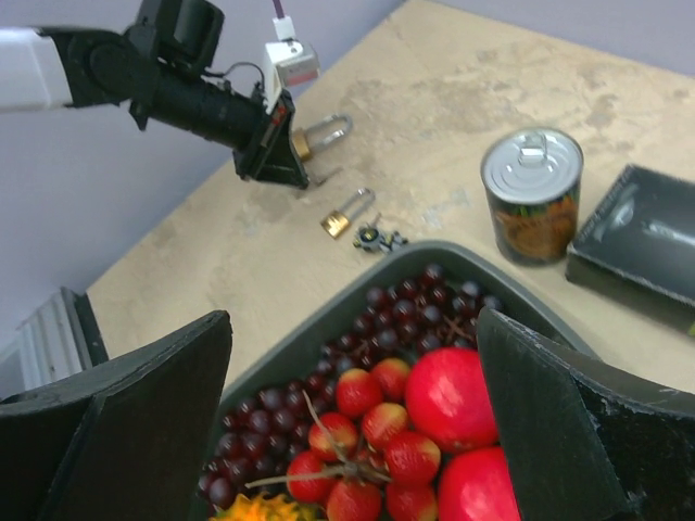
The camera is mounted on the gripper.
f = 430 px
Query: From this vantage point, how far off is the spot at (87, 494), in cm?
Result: approximately 7.1 centimetres
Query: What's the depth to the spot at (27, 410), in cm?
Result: approximately 6.1 centimetres
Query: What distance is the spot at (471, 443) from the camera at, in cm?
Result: approximately 29.8 centimetres
